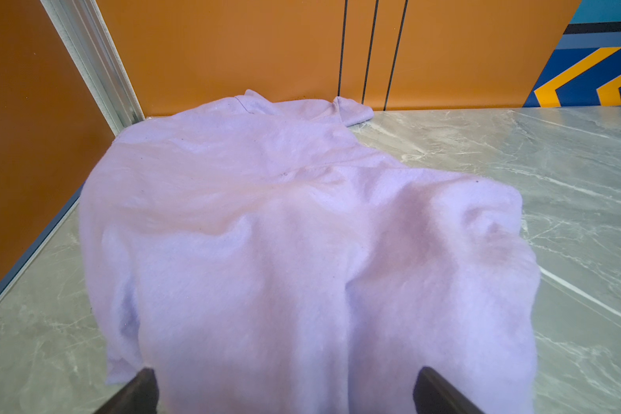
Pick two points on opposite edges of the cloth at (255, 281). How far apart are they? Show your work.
Actual span ≈ 25.4 cm
Opposite edges: (85, 281), (540, 281)
Apparent span = 540 − 85 = 455 px
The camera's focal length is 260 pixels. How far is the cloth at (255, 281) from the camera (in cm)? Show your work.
Distance = focal length × actual span / apparent span = 260 × 25.4 / 455 = 14.5 cm
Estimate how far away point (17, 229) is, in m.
0.288
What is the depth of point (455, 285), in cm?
12.3
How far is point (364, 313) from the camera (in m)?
0.131
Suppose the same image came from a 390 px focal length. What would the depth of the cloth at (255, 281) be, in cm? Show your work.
Distance = focal length × actual span / apparent span = 390 × 25.4 / 455 = 21.8 cm
